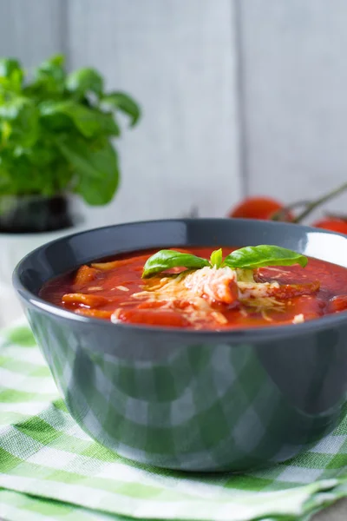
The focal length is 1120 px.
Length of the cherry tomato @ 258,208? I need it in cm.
4.1 centimeters, roughly.
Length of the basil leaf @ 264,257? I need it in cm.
3.5 centimeters, roughly.
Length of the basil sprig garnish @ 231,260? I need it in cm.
6.7 centimeters, roughly.
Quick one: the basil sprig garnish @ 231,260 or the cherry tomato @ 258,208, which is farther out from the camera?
The cherry tomato, it's more distant.
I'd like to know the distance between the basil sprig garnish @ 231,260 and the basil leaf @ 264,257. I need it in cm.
That's roughly 1.6 centimeters.
